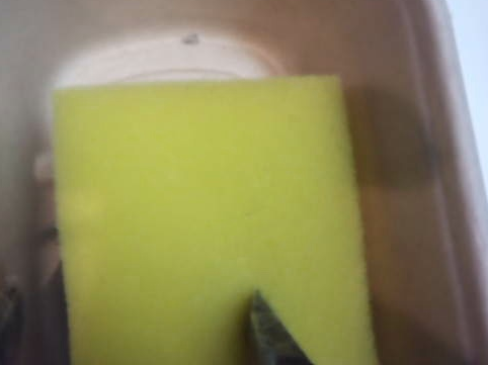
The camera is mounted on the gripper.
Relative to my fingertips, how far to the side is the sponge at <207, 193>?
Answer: Right: 1.5 cm.
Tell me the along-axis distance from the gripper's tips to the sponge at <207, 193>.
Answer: 1.3 cm.
